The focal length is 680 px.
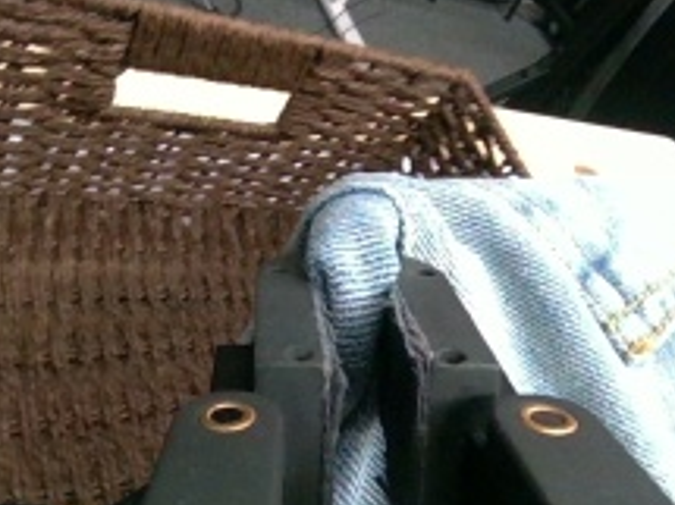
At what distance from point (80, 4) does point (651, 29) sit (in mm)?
1619

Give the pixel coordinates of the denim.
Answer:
(591,315)

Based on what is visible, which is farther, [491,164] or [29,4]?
[491,164]

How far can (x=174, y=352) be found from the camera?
11.68 inches

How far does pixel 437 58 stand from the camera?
2.204m

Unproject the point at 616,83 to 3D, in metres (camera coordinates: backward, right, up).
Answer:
(-1.662, 0.653, 0.398)

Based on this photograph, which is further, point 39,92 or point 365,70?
point 365,70

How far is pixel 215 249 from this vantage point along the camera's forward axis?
1.131 feet

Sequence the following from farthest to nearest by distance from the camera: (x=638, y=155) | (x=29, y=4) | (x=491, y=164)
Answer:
(x=638, y=155)
(x=491, y=164)
(x=29, y=4)

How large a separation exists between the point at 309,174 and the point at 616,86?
151.0cm

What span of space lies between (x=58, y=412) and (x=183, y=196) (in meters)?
0.128

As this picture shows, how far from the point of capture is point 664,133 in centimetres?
165.7

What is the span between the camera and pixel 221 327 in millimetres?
316

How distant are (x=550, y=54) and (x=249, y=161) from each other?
1.593 metres

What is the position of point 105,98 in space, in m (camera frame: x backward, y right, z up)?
(-0.264, -0.092, 0.061)

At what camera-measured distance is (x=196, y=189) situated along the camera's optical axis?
0.337 metres

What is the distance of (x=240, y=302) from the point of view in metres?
0.331

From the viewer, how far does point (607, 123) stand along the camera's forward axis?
173.5 centimetres
